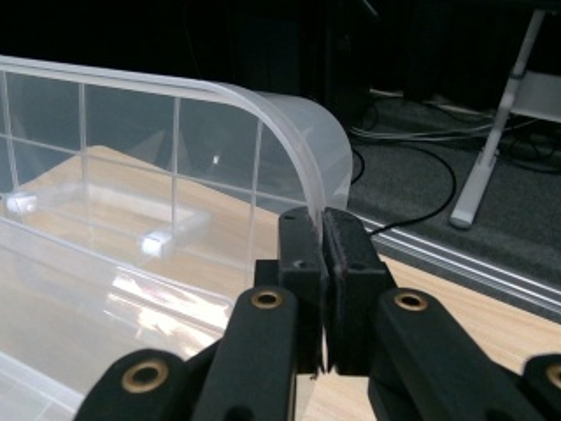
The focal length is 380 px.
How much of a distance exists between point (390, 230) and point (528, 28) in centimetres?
72.5

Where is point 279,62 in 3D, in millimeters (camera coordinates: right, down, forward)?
(-3, -490, 1258)

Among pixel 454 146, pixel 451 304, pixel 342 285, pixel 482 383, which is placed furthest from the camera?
pixel 454 146

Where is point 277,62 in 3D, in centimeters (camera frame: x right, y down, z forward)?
(-0.9, -49.1, 126.0)

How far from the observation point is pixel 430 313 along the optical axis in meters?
0.066

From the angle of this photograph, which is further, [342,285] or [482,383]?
[342,285]

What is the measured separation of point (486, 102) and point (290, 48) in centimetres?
104.9

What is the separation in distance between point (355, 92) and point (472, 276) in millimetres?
871

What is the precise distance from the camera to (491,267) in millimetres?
1170

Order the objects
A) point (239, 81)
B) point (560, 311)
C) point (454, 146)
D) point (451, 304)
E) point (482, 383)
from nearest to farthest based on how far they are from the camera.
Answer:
point (482, 383) < point (451, 304) < point (560, 311) < point (239, 81) < point (454, 146)

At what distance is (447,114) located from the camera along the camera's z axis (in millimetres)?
1772

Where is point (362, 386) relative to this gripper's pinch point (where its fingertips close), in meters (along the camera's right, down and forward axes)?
(0.056, 0.134, 0.190)

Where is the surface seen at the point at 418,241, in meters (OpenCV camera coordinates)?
(0.455, 0.101, 1.264)

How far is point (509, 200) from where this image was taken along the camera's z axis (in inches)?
53.71

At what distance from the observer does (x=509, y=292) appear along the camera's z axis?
1.105 meters

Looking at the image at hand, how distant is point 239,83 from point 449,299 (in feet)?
3.966

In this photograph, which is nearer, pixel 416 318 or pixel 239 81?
pixel 416 318

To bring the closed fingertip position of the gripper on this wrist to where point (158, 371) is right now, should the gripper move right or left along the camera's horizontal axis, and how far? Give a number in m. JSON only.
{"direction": "left", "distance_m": 0.026}

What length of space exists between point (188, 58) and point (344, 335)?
1.437m

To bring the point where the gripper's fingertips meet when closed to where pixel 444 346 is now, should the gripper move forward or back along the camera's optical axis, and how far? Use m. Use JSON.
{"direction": "back", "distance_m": 0.055}

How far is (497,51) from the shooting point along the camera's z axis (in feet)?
5.185

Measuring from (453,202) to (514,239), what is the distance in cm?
23.1

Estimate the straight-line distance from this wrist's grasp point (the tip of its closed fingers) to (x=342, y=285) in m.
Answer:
0.039

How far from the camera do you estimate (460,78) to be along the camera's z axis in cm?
173.4

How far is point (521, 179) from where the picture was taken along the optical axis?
1439mm

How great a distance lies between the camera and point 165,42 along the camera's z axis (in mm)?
1315

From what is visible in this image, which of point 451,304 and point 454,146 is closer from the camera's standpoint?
point 451,304
